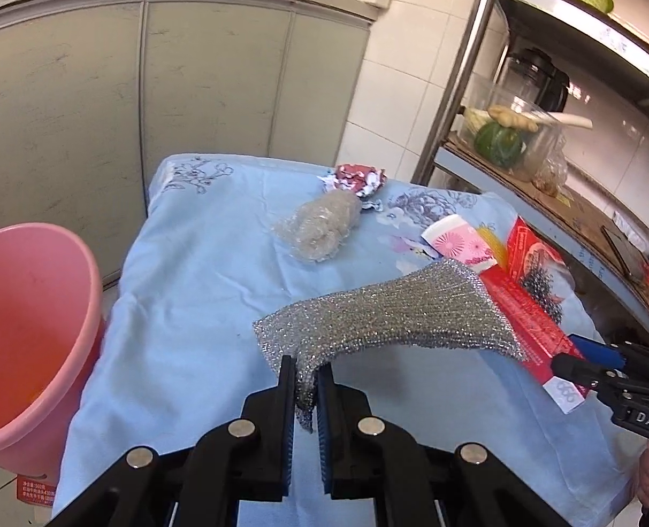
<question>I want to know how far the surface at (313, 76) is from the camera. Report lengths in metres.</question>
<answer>0.884m</answer>
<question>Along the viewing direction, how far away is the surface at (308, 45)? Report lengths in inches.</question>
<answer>30.8in</answer>
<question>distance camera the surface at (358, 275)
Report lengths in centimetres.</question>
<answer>29.1cm</answer>
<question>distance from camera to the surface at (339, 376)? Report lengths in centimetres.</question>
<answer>21.0cm</answer>
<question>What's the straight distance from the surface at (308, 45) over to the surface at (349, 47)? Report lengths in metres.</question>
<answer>0.199m</answer>
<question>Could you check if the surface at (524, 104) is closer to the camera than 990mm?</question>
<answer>yep</answer>
